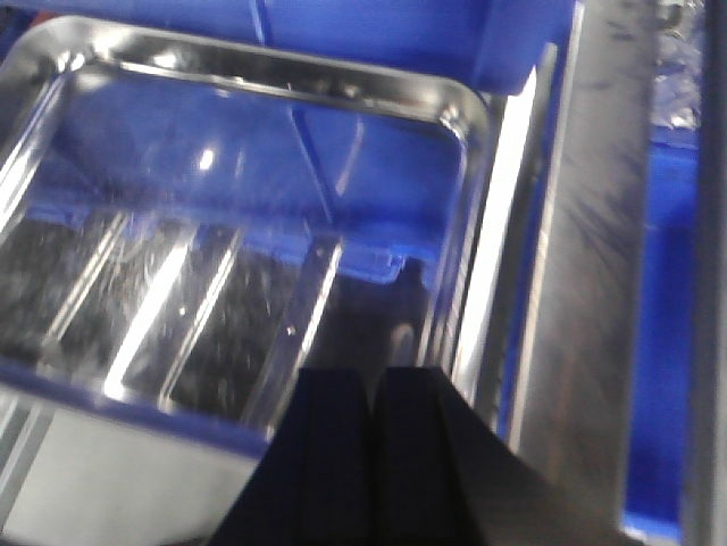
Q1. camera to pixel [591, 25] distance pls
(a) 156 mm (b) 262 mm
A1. (b)

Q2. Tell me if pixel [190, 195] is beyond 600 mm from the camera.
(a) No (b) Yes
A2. (a)

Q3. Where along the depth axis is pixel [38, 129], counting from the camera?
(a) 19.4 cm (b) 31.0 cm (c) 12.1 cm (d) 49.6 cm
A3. (b)

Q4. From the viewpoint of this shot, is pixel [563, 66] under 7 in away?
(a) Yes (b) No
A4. (b)

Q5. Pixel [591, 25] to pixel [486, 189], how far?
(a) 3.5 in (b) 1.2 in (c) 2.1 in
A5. (a)

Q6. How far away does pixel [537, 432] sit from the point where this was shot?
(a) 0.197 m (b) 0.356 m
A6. (a)

